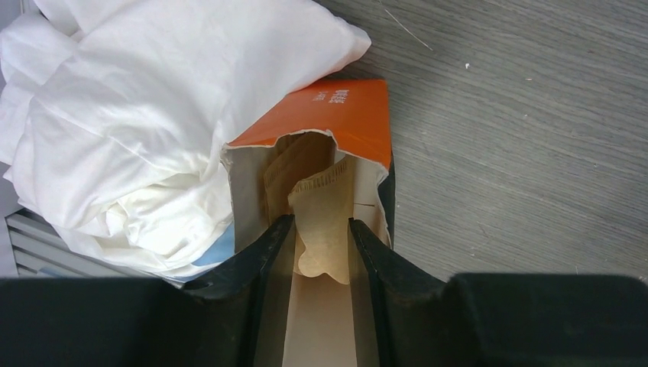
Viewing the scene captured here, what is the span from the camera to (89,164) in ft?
0.629

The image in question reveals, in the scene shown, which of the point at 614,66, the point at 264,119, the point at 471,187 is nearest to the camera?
the point at 264,119

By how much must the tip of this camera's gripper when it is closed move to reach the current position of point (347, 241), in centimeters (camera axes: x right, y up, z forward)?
(1.3, -0.8, 0.1)

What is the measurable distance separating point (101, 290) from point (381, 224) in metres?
0.102

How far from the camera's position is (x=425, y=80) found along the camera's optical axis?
0.207 m

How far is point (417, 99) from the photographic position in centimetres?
21.4

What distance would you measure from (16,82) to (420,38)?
262 millimetres

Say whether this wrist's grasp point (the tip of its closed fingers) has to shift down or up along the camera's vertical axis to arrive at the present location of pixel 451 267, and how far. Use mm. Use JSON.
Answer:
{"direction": "down", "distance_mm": 49}

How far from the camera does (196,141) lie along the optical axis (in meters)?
0.197

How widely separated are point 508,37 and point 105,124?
23.8cm

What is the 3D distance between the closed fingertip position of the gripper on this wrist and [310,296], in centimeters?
5.7

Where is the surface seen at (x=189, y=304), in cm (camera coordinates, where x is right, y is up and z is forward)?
(-1.8, -1.6, 4.3)

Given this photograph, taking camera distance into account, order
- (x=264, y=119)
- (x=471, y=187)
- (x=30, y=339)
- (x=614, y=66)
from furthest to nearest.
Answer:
1. (x=471, y=187)
2. (x=614, y=66)
3. (x=264, y=119)
4. (x=30, y=339)

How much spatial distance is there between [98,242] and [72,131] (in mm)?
126

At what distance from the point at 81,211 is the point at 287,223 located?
0.149 m

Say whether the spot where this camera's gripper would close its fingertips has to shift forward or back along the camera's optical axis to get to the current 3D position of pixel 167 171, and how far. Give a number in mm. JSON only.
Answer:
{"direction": "forward", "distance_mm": 42}

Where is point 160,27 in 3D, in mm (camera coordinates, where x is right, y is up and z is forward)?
(-99, 96, 199)

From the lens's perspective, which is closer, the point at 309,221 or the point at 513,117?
the point at 309,221

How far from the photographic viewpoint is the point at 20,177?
201 millimetres

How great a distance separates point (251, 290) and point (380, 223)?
6.6 centimetres

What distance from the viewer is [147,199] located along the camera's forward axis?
20.8cm

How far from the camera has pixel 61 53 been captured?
0.211m

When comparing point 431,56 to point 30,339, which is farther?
point 431,56

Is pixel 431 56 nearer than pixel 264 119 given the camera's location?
No

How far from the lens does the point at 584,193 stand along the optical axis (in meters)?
0.220

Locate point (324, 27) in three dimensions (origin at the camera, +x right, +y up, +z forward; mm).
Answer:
(0, 88, 184)

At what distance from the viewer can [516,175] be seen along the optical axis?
8.82 inches
